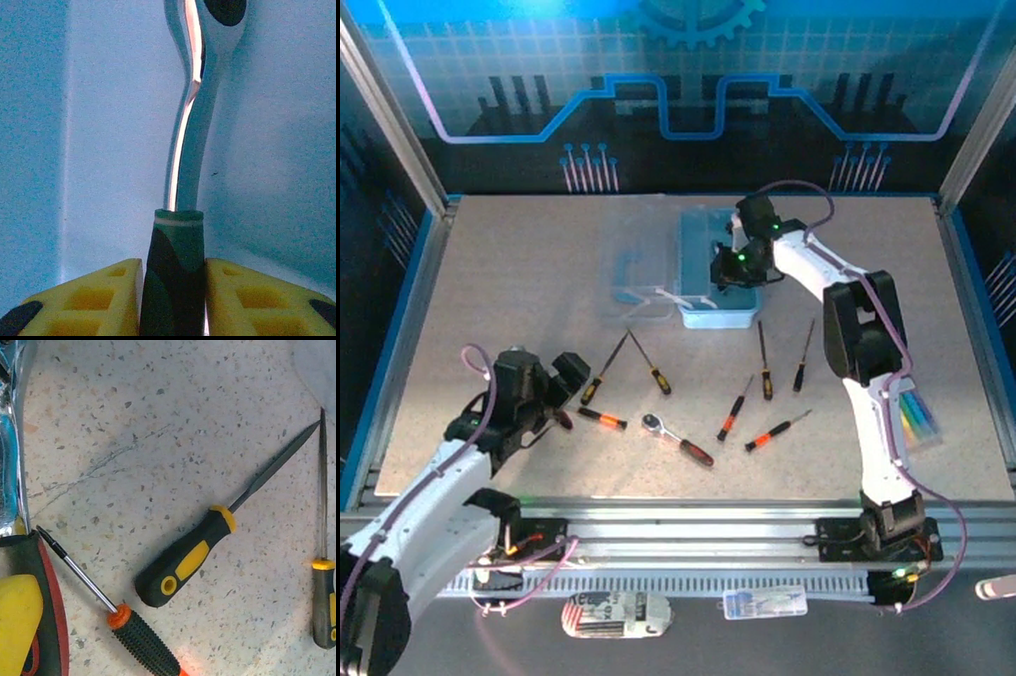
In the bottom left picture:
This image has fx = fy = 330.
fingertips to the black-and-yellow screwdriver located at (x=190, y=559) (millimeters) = 60
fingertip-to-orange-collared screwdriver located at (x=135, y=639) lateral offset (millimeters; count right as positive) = -29
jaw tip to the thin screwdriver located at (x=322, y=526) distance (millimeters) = 173
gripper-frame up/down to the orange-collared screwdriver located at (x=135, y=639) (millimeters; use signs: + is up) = -55
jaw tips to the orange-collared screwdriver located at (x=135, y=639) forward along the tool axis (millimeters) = 25
